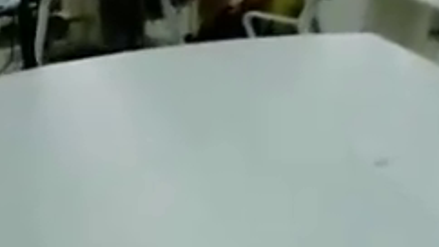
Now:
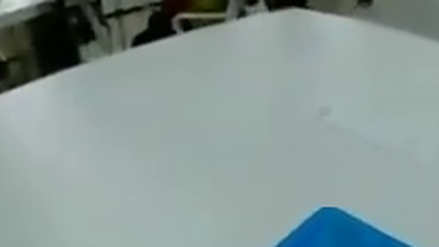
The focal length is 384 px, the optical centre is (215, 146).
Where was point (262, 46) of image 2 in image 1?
[326, 69]
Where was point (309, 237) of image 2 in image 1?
out of view
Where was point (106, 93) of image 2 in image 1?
[164, 88]
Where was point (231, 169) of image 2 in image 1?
[278, 207]
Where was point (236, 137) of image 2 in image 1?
[290, 170]
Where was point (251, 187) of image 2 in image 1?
[295, 232]
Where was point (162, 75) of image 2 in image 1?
[225, 81]
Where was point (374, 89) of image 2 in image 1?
[436, 145]
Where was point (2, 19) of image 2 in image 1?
out of view
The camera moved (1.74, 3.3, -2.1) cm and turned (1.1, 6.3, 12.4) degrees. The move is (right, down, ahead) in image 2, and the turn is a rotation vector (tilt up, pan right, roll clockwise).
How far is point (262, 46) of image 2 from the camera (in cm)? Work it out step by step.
Same point in image 1: (326, 69)
Lens distortion: too large to triangulate
Depth by eye ≈ 77.4 cm
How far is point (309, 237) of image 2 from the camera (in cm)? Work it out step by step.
Same point in image 1: out of view, so can't triangulate
Depth by eye ≈ 25.3 cm
